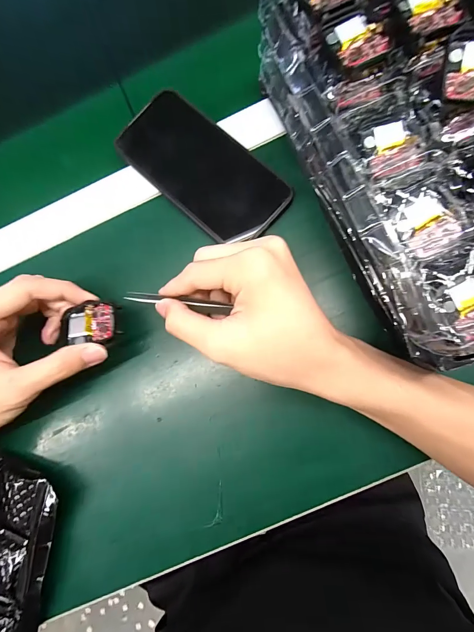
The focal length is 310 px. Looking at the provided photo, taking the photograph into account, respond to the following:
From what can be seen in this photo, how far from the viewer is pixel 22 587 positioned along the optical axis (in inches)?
9.57

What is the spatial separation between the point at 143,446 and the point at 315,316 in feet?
0.60

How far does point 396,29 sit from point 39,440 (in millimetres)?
401

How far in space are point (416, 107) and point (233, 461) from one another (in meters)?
0.28

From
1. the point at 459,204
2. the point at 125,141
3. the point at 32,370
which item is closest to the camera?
the point at 459,204

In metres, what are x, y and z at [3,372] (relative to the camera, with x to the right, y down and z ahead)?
(-0.162, 0.039, 0.216)

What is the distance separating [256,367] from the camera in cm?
19.6

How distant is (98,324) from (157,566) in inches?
7.70

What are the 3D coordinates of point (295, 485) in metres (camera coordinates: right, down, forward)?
(0.046, 0.133, 0.243)

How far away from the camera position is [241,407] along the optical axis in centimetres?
25.8

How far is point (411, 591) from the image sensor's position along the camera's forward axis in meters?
0.30

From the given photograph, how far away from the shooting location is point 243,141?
10.99 inches

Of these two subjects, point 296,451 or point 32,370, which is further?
point 296,451

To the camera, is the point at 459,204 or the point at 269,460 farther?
the point at 269,460

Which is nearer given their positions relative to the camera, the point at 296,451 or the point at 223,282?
the point at 223,282

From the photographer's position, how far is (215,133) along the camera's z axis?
0.912ft

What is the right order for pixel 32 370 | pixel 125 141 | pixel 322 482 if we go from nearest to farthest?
pixel 32 370
pixel 322 482
pixel 125 141

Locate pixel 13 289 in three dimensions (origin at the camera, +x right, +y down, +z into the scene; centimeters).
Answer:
(-15.7, -1.9, 21.9)

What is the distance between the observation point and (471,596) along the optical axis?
85.5 cm

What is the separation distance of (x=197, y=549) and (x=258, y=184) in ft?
0.99

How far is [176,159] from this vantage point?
0.28 m

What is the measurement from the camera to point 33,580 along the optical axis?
24.1 cm

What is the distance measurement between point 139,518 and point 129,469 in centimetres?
3.9
